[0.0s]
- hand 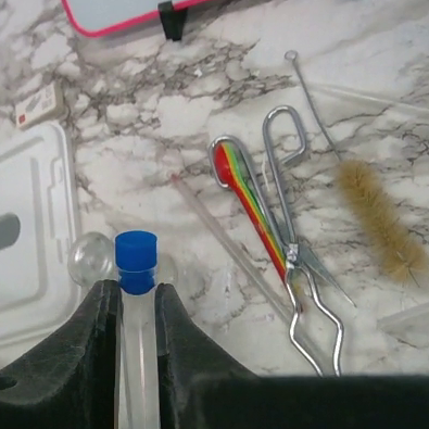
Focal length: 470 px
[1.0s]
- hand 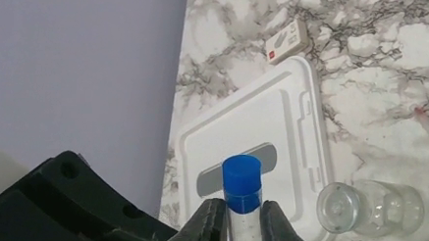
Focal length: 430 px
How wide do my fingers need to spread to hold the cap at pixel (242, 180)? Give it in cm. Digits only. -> 1.2
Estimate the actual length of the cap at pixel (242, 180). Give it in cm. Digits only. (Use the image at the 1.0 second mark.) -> 1.9
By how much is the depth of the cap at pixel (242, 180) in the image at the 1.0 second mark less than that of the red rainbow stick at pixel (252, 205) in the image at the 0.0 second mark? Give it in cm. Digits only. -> 21.9
